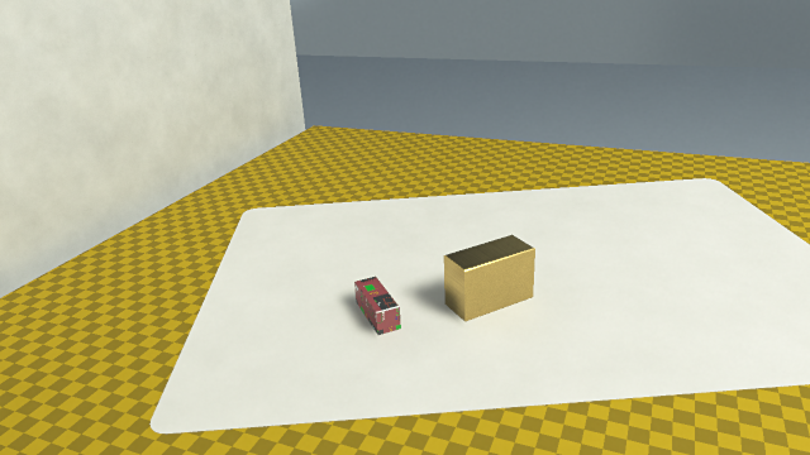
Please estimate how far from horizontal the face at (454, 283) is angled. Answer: About 90 degrees.
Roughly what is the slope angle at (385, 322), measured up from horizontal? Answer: About 90 degrees.
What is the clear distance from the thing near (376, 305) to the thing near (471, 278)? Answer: About 5.3 centimetres.
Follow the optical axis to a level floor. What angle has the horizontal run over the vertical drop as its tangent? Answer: About 64 degrees.
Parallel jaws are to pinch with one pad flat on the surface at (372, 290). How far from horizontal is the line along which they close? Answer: About 90 degrees.
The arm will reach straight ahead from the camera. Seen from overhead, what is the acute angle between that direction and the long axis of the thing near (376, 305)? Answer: About 21 degrees.
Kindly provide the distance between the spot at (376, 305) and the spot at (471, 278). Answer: About 8.8 centimetres.
